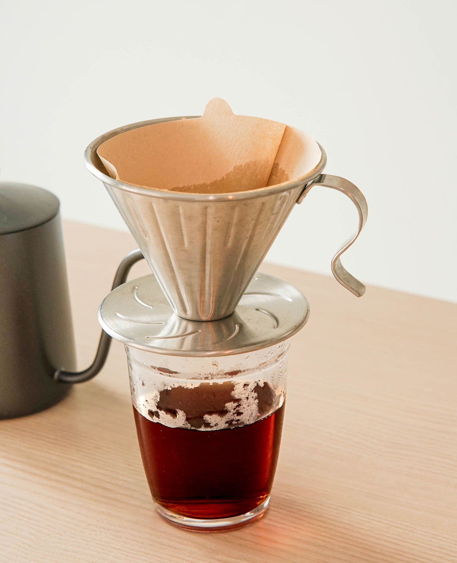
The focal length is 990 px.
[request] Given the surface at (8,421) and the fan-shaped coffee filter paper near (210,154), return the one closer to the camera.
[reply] The fan-shaped coffee filter paper near (210,154).
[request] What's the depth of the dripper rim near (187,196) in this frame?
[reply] 43.8 cm.
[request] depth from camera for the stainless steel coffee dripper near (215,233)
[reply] 45.9 cm.
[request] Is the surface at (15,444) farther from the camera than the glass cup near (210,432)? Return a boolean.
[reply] True
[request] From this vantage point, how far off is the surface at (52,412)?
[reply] 62.8 cm.
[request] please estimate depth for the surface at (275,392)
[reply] 52.2 cm.
